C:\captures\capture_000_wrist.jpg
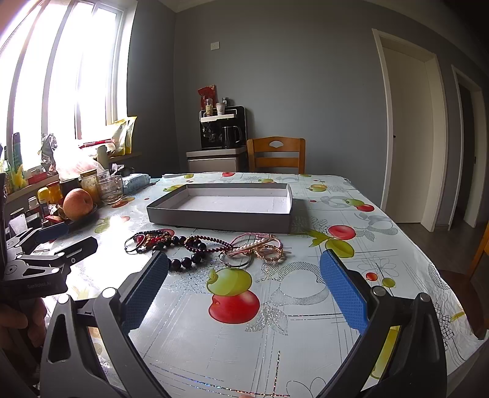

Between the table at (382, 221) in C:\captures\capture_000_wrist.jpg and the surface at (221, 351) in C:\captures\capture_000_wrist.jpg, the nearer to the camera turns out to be the surface at (221, 351) in C:\captures\capture_000_wrist.jpg.
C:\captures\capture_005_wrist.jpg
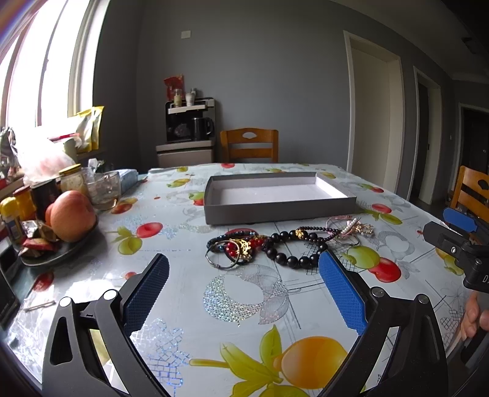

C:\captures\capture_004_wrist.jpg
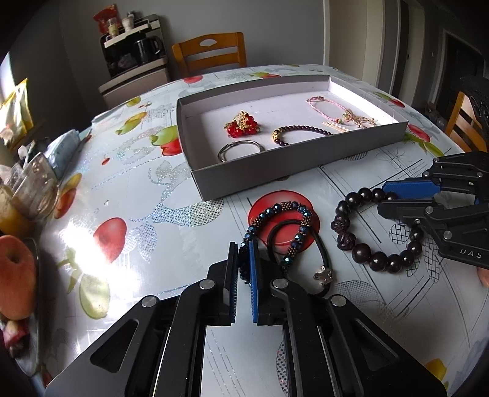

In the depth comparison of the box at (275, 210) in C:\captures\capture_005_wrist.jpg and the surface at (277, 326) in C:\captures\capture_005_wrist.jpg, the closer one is the surface at (277, 326) in C:\captures\capture_005_wrist.jpg.
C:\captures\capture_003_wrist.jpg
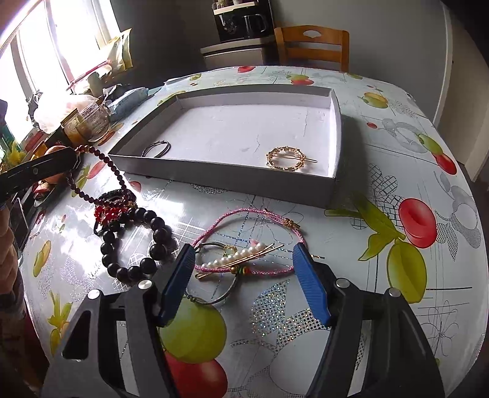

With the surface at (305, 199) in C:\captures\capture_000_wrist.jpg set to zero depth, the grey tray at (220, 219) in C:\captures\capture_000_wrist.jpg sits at -5 in.
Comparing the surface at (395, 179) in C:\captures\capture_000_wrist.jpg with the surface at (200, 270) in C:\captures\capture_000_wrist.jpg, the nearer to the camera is the surface at (200, 270) in C:\captures\capture_000_wrist.jpg.
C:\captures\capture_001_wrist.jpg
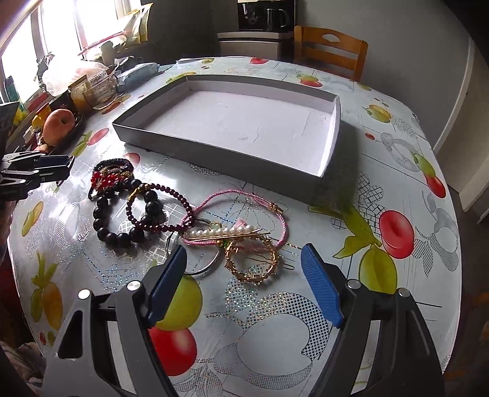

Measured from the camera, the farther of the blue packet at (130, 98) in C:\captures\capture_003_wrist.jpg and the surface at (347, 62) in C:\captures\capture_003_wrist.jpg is the surface at (347, 62) in C:\captures\capture_003_wrist.jpg.
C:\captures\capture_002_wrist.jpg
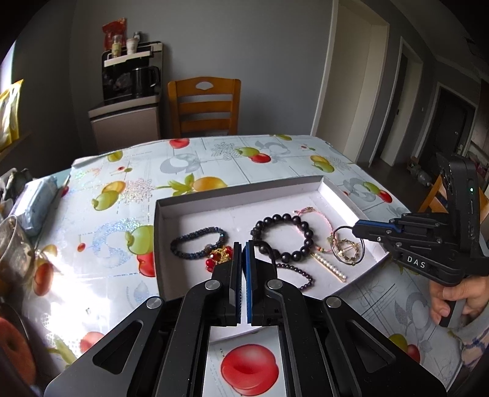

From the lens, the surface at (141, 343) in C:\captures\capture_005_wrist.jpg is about 4 in away.
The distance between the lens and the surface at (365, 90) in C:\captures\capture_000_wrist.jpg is 46 in.
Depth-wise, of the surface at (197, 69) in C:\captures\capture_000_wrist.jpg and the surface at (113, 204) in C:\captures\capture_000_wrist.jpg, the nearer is the surface at (113, 204) in C:\captures\capture_000_wrist.jpg.
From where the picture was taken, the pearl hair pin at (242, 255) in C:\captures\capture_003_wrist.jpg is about 5 in away.
